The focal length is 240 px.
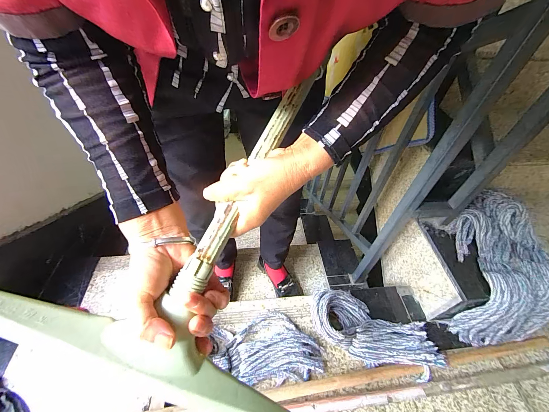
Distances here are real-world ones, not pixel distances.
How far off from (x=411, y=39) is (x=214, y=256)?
288 millimetres

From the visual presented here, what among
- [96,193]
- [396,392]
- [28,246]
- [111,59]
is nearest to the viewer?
[111,59]

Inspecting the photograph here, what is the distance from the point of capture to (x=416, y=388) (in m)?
0.55

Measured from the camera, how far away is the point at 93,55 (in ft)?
0.74

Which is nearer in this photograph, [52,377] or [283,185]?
[283,185]

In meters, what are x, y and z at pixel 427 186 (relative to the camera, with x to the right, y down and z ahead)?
(0.334, -0.042, 0.533)

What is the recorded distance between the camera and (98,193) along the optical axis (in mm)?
1082

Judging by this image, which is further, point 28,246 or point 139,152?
point 28,246

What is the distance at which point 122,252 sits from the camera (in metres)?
1.06

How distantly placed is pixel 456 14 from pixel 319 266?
83.3 cm

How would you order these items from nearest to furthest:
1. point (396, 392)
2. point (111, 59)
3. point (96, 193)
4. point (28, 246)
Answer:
point (111, 59) < point (396, 392) < point (28, 246) < point (96, 193)

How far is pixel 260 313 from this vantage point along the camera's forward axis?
26.12 inches

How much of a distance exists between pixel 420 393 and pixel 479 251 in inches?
14.35

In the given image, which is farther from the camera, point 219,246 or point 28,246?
point 28,246

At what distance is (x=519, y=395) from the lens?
22.40 inches

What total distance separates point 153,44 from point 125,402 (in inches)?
26.66

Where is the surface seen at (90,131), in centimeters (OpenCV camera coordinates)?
(-17.9, -7.3, 23.5)

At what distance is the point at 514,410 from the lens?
21.60 inches

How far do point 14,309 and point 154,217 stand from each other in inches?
5.05

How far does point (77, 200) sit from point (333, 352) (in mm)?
1071

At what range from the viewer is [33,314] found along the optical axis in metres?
0.20

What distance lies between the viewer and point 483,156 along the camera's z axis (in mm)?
536

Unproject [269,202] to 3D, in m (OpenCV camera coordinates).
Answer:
(-0.006, -0.004, 0.259)
